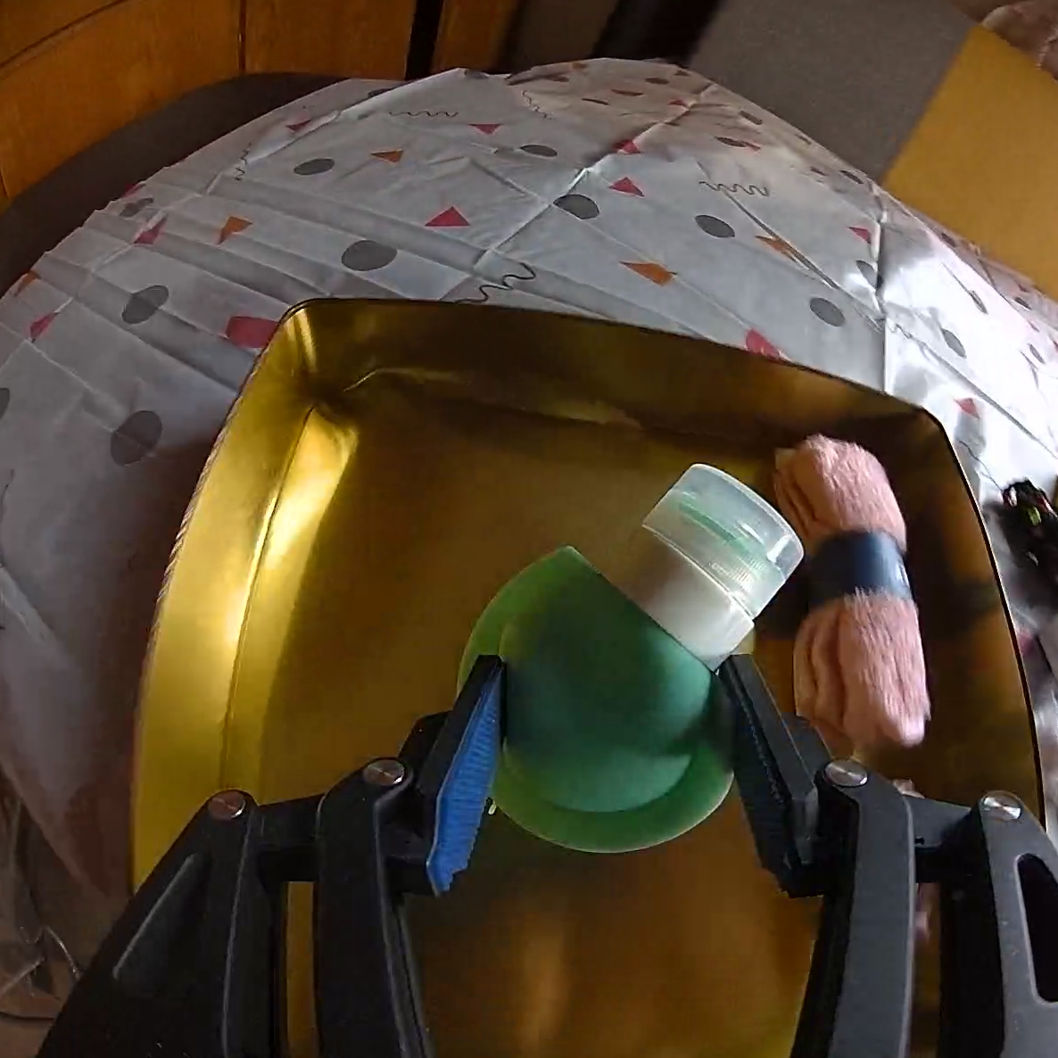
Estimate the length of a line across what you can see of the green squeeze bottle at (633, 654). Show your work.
Physical size ≈ 5.5 cm
Endpoints: (486, 609), (718, 681)
Size in pixels = sqrt((718 - 486)^2 + (681 - 609)^2) = 243 px
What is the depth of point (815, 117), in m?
0.651
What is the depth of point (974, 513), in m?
0.195
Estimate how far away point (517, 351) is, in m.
0.198
